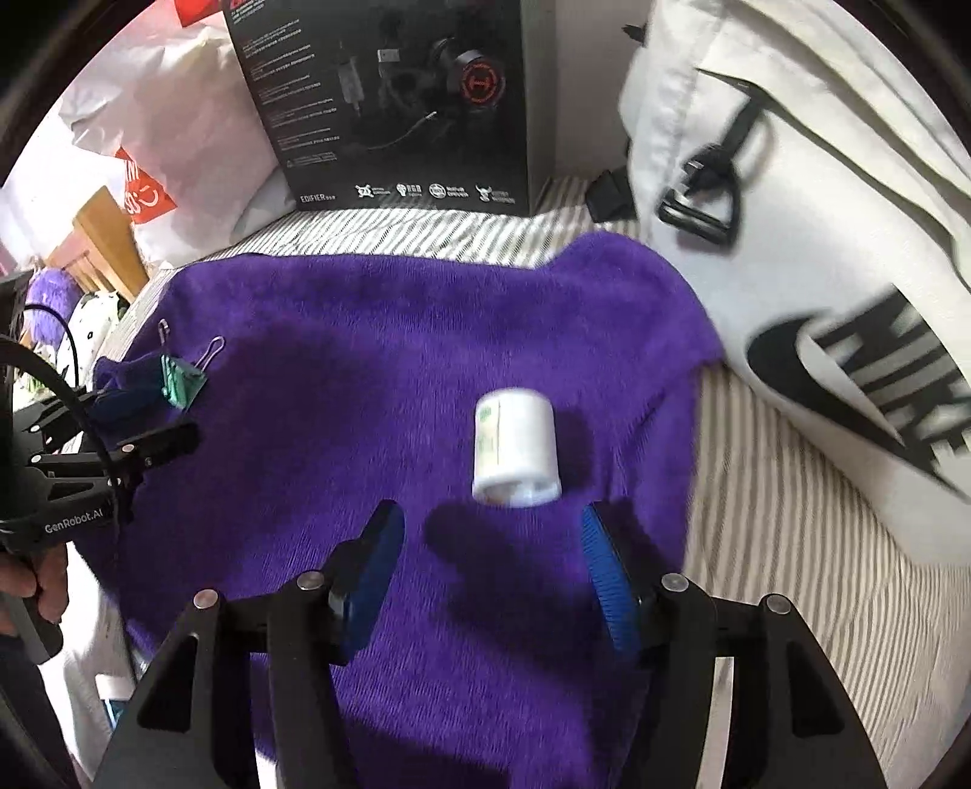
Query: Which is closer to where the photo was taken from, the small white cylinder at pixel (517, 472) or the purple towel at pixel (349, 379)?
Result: The small white cylinder.
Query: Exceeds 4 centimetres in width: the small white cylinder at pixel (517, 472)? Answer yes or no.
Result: No.
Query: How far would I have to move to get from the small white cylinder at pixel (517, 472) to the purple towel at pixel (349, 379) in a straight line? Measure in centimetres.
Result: About 10.0 centimetres.
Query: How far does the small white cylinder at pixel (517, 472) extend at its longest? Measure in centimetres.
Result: About 4.3 centimetres.
